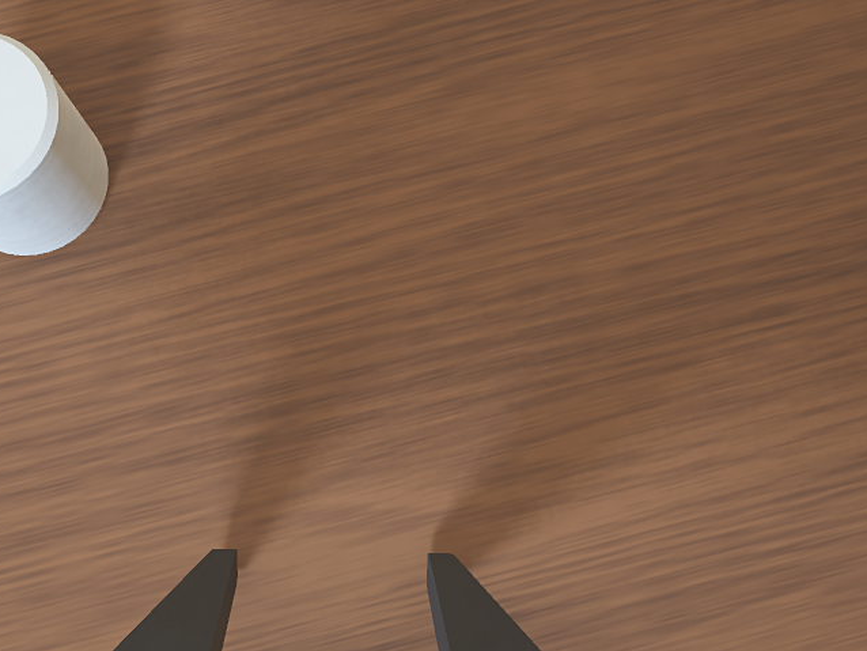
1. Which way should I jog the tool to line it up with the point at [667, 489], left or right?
right
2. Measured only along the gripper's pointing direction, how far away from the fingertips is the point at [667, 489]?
About 5 millimetres along the axis.
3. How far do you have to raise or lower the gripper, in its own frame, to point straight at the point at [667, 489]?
Nudge it 10 millimetres up.
